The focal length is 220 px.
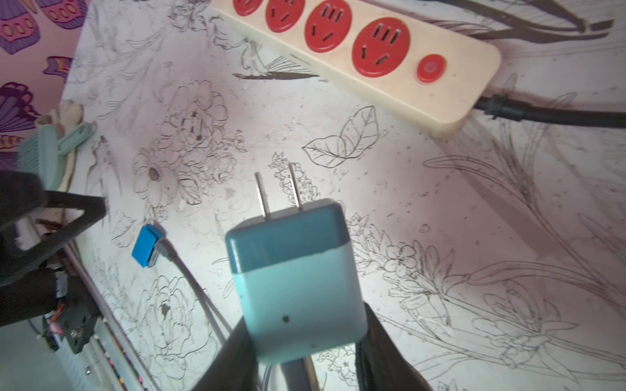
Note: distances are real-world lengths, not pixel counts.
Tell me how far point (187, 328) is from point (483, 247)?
0.918ft

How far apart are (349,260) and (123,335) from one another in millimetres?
360

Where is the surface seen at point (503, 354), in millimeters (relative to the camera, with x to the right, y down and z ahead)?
(118, 91, 132)

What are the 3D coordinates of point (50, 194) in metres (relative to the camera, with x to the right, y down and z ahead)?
(-0.191, 0.002, 0.163)

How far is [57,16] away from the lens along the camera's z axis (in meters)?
0.422

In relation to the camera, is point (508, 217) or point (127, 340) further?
point (127, 340)

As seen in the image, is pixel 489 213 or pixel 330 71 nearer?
pixel 489 213

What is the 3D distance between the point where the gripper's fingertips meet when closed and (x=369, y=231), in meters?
0.090

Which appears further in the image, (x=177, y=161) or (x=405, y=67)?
(x=177, y=161)

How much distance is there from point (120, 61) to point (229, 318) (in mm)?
384

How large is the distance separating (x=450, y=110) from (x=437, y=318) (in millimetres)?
124

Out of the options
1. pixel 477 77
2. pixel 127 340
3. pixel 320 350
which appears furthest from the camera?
pixel 127 340

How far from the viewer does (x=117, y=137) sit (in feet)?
1.053

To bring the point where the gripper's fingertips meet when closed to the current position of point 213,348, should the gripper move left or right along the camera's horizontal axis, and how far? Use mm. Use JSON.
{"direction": "left", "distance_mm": 95}

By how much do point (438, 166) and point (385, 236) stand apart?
58 millimetres

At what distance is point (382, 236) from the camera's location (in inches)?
6.46

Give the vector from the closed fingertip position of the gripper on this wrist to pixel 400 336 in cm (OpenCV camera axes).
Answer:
(6.5, 4.4, 5.9)

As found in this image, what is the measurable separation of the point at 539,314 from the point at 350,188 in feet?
0.427

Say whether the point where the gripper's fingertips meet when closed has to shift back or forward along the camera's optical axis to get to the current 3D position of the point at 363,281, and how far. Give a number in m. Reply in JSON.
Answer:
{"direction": "forward", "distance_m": 0.072}

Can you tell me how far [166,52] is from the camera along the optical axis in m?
0.288

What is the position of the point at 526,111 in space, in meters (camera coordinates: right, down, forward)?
(0.116, -0.040, 0.117)

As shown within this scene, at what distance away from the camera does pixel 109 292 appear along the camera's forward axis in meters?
0.300

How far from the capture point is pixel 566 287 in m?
0.123

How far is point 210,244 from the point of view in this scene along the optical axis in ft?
0.763

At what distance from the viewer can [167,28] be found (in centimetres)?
29.0

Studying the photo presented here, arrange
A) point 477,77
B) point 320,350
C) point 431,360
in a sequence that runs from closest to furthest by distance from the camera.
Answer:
point 320,350 → point 477,77 → point 431,360

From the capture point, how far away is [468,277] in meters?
0.141
